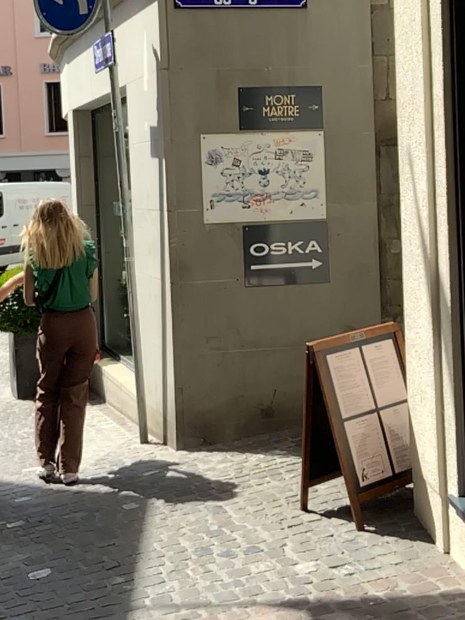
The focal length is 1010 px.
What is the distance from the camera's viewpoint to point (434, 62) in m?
3.89

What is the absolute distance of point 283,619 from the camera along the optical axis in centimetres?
364

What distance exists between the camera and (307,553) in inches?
169

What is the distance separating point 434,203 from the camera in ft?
13.1

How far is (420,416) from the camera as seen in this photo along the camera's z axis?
14.0 ft

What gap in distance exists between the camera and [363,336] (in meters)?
4.85

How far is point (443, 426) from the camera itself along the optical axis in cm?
410

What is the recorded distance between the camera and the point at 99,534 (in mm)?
4825
